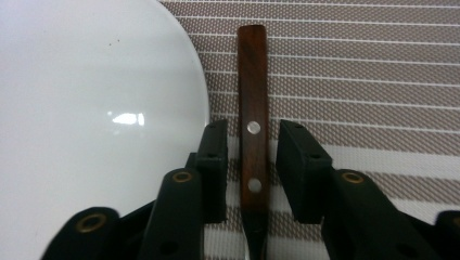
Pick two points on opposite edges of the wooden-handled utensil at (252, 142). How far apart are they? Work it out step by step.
Real size ≈ 1.2 cm
Edges: (238, 142), (268, 142)
Size in pixels = 268 - 238 = 30 px
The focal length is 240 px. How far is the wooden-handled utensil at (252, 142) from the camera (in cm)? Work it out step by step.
Distance from the camera = focal length · real size / size in pixels = 240 · 1.2 / 30 = 9.6 cm
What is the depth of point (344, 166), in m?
0.113
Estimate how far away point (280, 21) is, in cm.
14.0
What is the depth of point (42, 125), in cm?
12.8
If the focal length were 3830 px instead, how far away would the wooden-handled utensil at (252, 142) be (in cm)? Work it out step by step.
Distance from the camera = focal length · real size / size in pixels = 3830 · 1.2 / 30 = 153.2 cm
